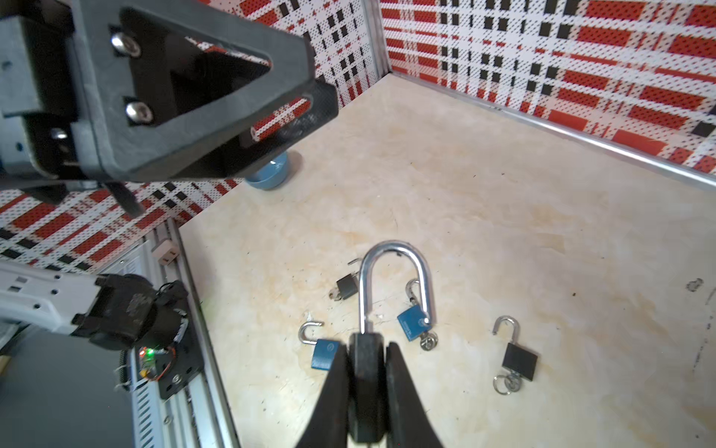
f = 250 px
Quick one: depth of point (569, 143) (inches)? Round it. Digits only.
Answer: 18
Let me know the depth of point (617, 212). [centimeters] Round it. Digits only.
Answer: 37
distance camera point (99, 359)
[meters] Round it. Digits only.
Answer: 0.46
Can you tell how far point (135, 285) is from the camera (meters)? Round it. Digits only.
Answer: 0.37
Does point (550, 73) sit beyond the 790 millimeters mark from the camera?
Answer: No
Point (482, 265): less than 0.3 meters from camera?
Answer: No
